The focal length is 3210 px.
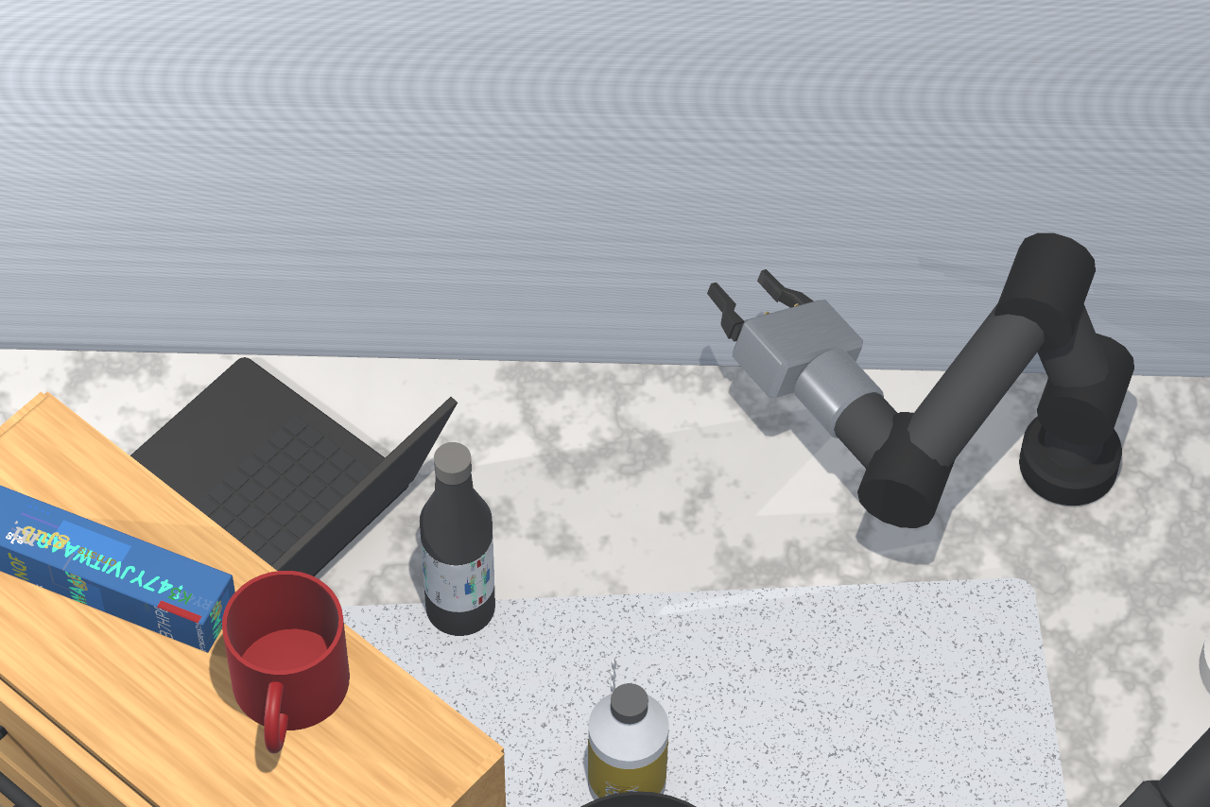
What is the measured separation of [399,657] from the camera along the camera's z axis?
273.7 cm

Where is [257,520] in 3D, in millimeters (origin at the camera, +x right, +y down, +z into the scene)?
(-303, 102, 2800)

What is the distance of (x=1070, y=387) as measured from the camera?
271.7cm

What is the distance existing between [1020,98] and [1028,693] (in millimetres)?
505

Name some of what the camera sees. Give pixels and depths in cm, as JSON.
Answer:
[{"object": "bottle", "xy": [627, 744], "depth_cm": 256.9}]

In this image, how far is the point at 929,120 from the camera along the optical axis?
2759 millimetres

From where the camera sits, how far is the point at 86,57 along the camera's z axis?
2715 mm

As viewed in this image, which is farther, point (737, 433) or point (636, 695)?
point (737, 433)

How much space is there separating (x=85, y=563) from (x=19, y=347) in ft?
2.914

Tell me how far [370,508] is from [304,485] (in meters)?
0.106

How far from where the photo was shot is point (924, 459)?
265.7cm

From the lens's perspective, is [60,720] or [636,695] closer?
[60,720]

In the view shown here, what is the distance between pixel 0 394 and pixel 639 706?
0.707m

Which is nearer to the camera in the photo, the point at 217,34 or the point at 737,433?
the point at 217,34

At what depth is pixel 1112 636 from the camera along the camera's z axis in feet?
9.042

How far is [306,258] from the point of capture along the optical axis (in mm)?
2941

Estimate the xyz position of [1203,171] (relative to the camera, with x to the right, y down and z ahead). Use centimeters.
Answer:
(52.3, -20.3, 280.8)

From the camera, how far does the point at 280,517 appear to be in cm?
280.2
